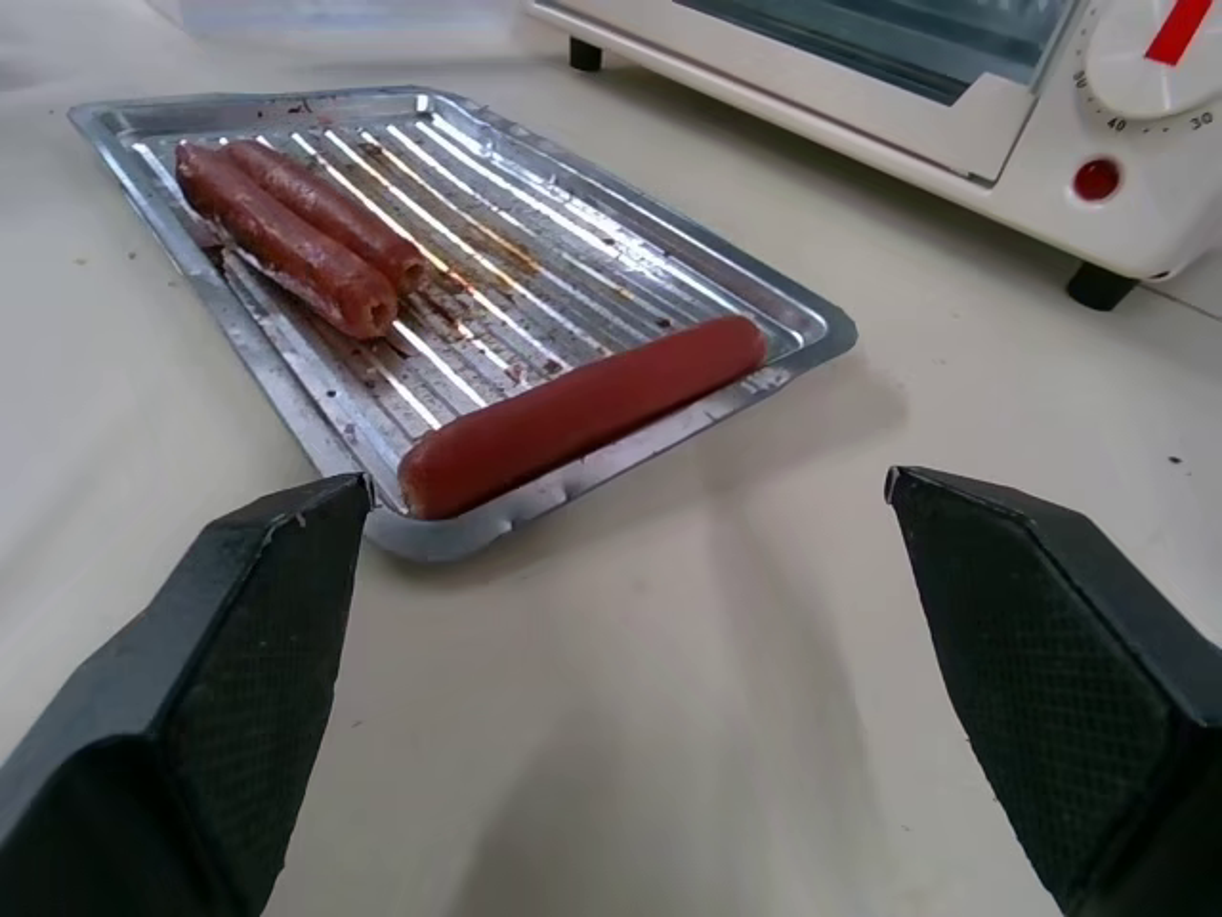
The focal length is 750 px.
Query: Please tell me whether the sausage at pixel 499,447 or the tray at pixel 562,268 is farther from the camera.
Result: the tray
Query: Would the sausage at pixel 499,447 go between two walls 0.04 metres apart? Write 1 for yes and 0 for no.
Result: 1
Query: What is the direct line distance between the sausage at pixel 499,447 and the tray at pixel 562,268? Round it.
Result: about 11 centimetres
